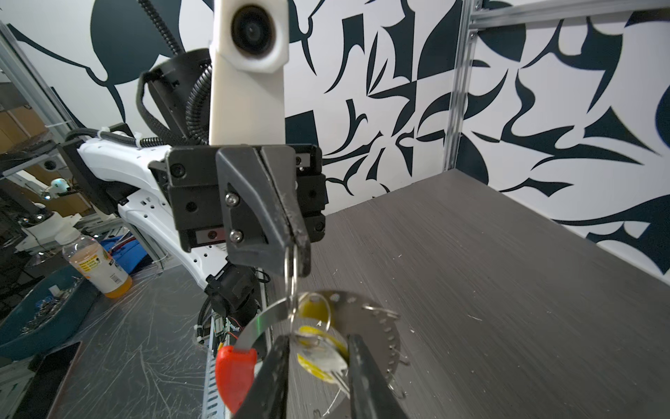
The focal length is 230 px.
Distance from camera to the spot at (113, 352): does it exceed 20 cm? yes
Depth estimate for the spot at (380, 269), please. 55.5 cm
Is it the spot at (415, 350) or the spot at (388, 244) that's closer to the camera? the spot at (415, 350)
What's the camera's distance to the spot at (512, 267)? 49.8 cm
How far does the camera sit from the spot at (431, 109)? 76.4 cm
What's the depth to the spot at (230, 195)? 13.1 cm
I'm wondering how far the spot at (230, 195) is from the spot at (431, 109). 81.5 cm
